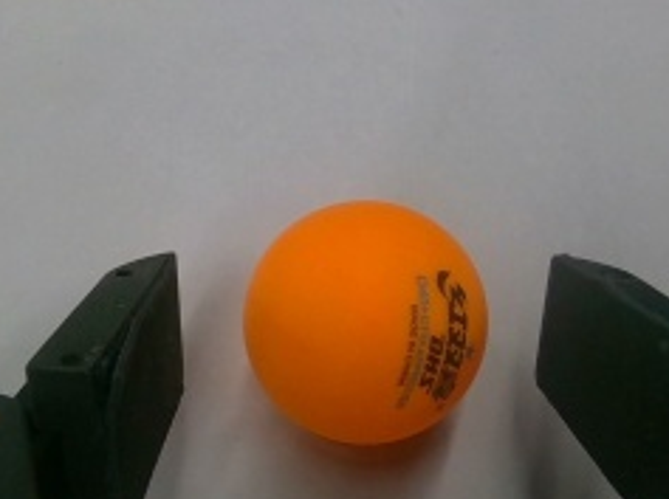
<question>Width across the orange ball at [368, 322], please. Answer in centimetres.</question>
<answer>3.6cm</answer>
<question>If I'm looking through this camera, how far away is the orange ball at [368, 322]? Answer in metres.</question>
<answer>0.085m</answer>
